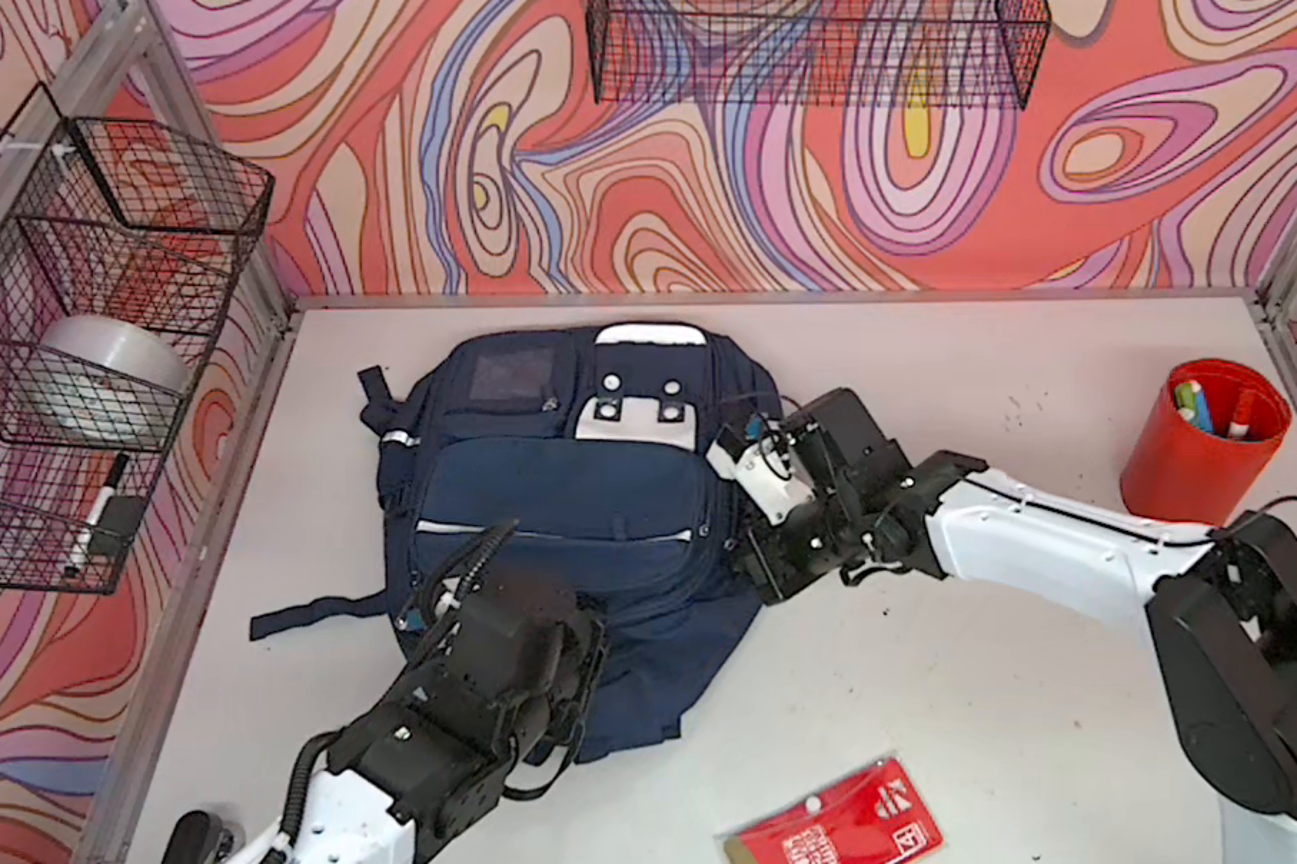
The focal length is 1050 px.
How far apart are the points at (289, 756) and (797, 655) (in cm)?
48.7
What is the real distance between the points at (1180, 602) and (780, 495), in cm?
38.3
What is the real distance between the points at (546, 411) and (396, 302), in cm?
38.4
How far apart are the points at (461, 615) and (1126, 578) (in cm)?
37.3
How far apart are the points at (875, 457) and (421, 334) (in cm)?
72.5
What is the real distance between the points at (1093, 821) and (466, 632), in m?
0.558
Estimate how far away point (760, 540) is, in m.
0.826
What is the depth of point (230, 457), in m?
1.148
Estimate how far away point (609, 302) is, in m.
1.277
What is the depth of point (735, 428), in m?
0.855
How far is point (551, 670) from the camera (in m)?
0.653
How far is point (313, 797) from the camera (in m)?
0.544
